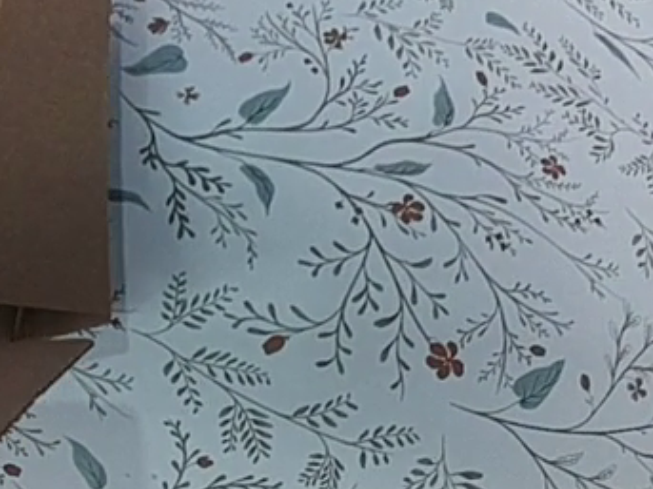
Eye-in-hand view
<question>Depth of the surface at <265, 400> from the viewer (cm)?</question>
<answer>Roughly 27.8 centimetres.</answer>
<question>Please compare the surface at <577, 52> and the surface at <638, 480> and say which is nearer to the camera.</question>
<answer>The surface at <638, 480>.</answer>
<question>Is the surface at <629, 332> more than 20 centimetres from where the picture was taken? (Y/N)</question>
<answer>Y.</answer>
